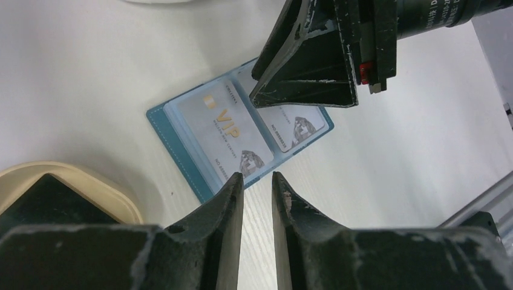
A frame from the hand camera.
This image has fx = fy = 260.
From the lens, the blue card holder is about 22 centimeters away.
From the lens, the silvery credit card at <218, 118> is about 23 centimeters away.
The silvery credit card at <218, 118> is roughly 5 centimeters across.
